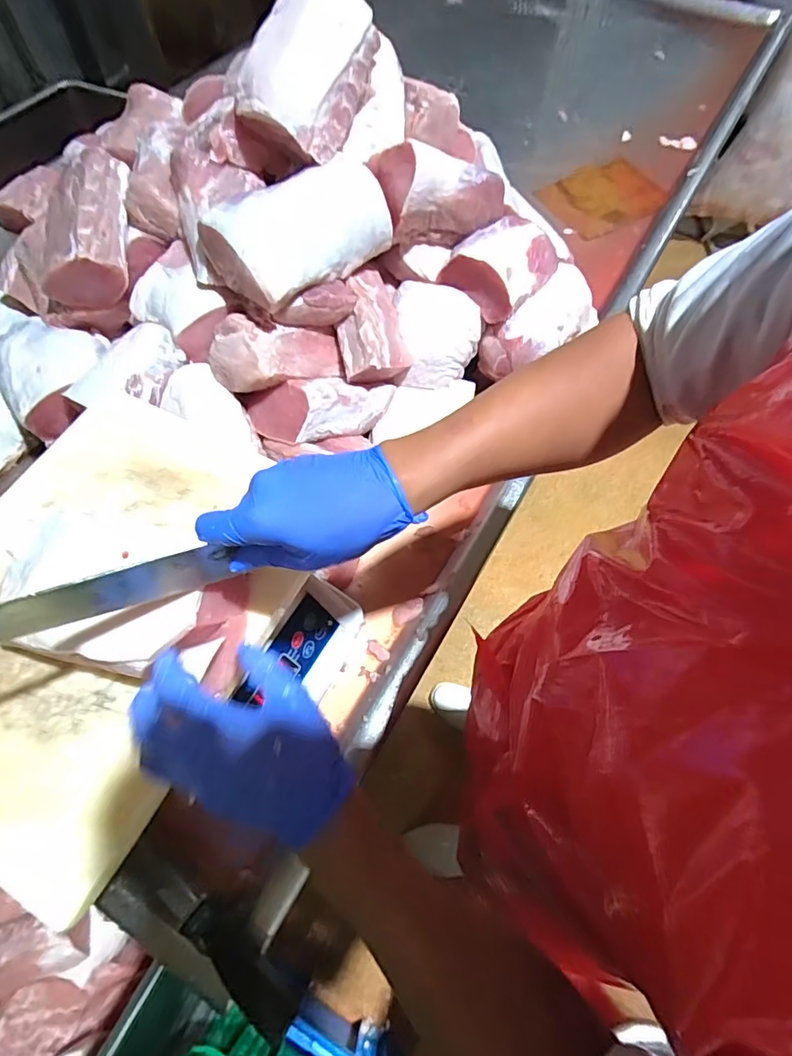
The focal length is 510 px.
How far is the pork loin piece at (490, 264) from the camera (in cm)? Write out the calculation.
Edge pixels: (537, 226), (468, 296)
Physical size: about 13.2 cm
Size in pixels = sqrt((537 - 468)^2 + (296 - 226)^2) = 98 px
Depth = focal length * physical size / size in pixels = 510 * 13.2 / 98 = 68.7 cm
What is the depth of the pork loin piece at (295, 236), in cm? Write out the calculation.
Edge pixels: (215, 274), (382, 190)
Physical size: about 22.2 cm
Size in pixels = sqrt((382 - 215)^2 + (274 - 190)^2) = 187 px
Depth = focal length * physical size / size in pixels = 510 * 22.2 / 187 = 60.5 cm
